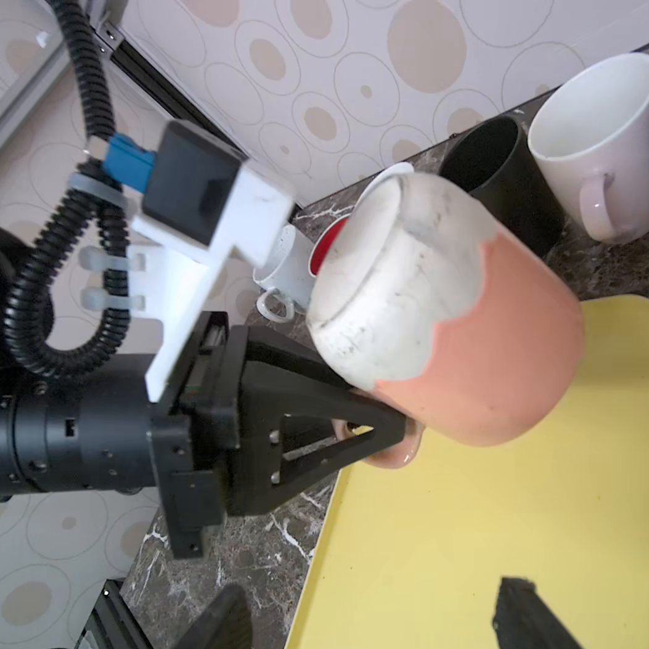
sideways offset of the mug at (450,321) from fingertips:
right by 2.7 centimeters
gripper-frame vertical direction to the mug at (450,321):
up
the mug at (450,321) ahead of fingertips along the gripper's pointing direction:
7.0 centimeters
